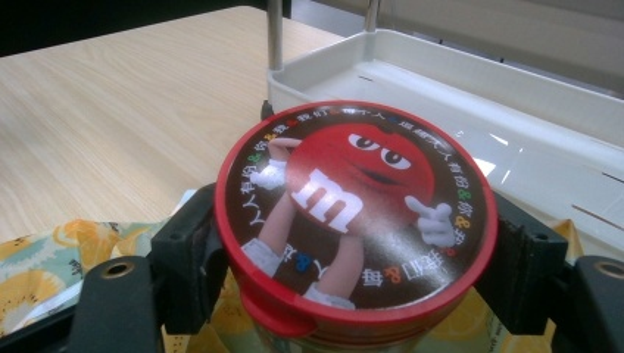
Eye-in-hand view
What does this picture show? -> A round container with a red-rimmed lid showing a red M&M's character sits between two black gripper jaws, with a white tray behind it.
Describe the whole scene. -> A round candy container with a cartoon red M&M's character and Chinese writing on its lid is between the black jaws of a gripper. Under and around it is a yellow and pale green patterned material, on a light wood-look table. A white tray with metal posts stands behind it.
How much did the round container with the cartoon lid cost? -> The photo can't tell me its price.
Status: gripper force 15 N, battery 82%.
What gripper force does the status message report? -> 15 N
Please compare the point at <161, 119> and the point at <386, 286> and say which is nearer to the camera. -> The point at <386, 286> is nearer the lens.
Now find how far the point at <564, 131> is from the round tub at <353, 221>. No need to be exact. -> About 366 mm, straight-line.
